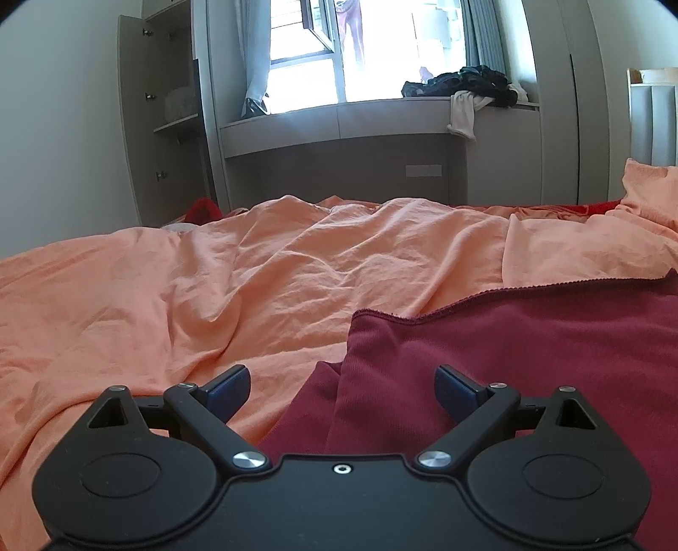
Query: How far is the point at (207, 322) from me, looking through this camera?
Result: Somewhere near 357 mm.
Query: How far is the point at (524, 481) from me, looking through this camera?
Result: Somewhere near 50 mm.
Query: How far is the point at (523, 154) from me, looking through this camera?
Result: Somewhere near 1432 mm.
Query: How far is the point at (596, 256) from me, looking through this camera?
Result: Somewhere near 320 mm.
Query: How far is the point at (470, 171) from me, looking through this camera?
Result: Somewhere near 1526 mm.
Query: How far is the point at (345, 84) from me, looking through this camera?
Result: Somewhere near 1948 mm.
